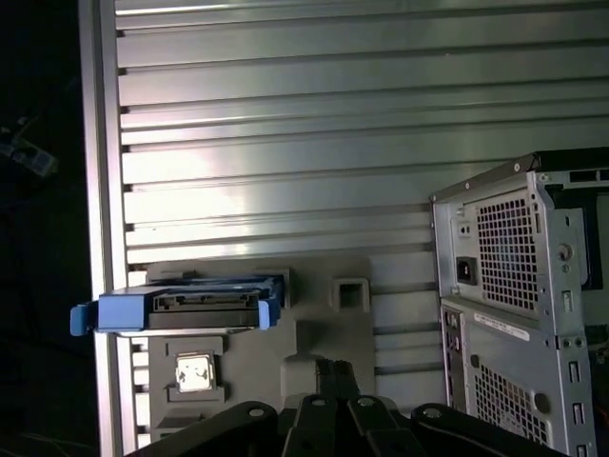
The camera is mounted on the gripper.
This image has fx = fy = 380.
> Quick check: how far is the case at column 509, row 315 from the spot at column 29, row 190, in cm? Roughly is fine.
roughly 138 centimetres
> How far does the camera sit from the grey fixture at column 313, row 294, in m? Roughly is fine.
roughly 0.37 metres
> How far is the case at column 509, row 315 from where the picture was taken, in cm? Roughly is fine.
roughly 26 centimetres
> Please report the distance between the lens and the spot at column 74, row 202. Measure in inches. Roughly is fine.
roughly 47 inches
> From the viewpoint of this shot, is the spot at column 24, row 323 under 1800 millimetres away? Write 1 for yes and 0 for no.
1
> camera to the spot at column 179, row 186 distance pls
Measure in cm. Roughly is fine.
roughly 38 centimetres
